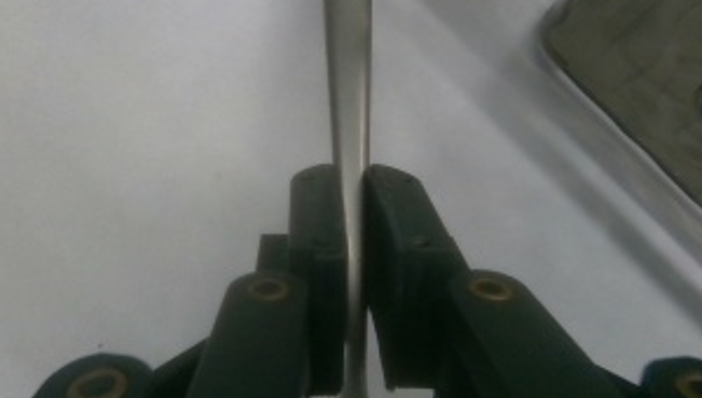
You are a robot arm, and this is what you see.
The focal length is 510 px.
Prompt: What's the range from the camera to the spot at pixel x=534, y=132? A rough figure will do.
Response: around 151 millimeters

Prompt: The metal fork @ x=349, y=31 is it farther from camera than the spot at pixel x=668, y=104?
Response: no

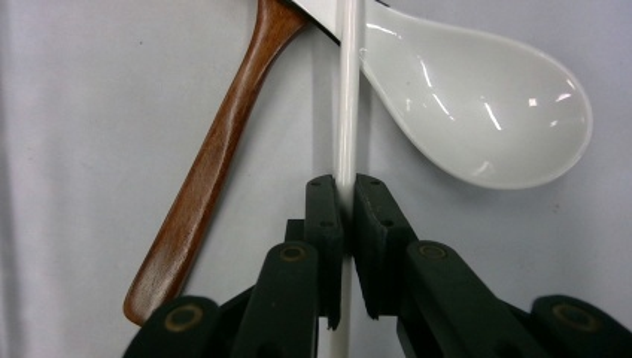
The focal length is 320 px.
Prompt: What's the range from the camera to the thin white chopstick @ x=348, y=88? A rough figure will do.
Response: around 87 millimeters

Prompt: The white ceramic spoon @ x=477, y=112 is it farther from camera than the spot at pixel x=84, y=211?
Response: no

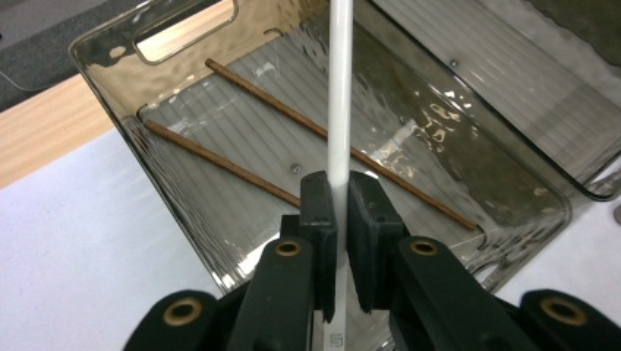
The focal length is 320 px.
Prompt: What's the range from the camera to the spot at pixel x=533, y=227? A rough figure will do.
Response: around 167 millimeters

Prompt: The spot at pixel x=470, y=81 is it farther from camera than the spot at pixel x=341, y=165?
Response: yes

